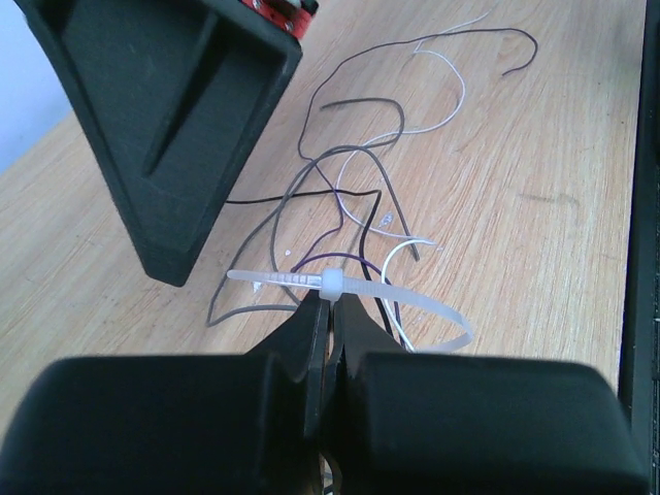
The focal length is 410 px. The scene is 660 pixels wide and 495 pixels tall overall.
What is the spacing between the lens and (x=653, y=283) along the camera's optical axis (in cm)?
25.1

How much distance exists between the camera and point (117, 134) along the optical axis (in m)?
0.107

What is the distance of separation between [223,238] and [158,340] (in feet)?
0.337

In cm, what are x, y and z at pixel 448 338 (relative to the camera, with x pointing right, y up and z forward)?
(7.7, -5.9, 26.2)

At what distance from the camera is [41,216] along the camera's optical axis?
45.3 cm

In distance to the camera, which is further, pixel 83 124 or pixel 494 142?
pixel 494 142

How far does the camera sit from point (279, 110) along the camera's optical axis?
464 mm

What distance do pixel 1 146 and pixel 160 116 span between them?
63.4cm

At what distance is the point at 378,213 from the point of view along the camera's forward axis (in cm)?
33.8

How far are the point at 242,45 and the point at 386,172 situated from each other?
26.9 cm

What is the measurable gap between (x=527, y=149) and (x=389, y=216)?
0.435ft

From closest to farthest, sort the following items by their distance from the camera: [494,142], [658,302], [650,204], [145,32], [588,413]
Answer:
[588,413]
[145,32]
[658,302]
[650,204]
[494,142]

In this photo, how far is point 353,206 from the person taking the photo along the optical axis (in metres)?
0.350

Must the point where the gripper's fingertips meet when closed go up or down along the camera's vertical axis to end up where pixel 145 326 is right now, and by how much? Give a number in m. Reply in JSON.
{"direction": "down", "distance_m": 0.045}

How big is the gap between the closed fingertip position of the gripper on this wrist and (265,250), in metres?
0.202

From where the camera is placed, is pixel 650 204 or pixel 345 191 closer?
pixel 650 204

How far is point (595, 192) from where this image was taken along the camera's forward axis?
29.9cm

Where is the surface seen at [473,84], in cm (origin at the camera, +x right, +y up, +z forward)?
(14.6, 16.8, 40.8)

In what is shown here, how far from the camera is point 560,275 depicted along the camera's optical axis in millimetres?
268

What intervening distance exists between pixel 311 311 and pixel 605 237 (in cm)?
25.7

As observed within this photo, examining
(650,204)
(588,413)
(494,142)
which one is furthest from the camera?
(494,142)

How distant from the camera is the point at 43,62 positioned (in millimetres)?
596

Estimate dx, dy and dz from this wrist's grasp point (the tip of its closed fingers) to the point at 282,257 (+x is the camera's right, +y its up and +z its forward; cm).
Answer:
(-3.4, 1.1, 18.6)

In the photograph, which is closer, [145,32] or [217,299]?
[145,32]

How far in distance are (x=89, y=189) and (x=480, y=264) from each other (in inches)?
16.97

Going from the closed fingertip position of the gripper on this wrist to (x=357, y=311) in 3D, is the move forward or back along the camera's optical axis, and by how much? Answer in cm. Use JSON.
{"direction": "back", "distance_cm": 3.8}

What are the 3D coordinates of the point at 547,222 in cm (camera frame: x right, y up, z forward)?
(15.9, 1.9, 29.5)
